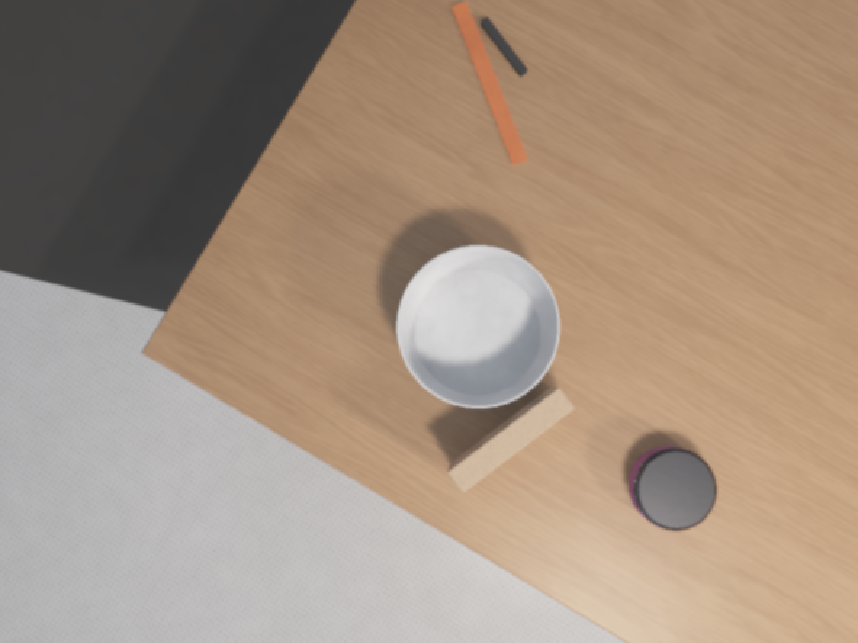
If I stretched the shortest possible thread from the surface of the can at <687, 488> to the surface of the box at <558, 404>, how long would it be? 3.8 in
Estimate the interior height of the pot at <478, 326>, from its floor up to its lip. 3.0 in
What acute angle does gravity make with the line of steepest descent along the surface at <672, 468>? 90°
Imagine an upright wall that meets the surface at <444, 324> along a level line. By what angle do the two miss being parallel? 90°
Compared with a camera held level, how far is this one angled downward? 83°
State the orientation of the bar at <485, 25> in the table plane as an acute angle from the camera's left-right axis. 53°
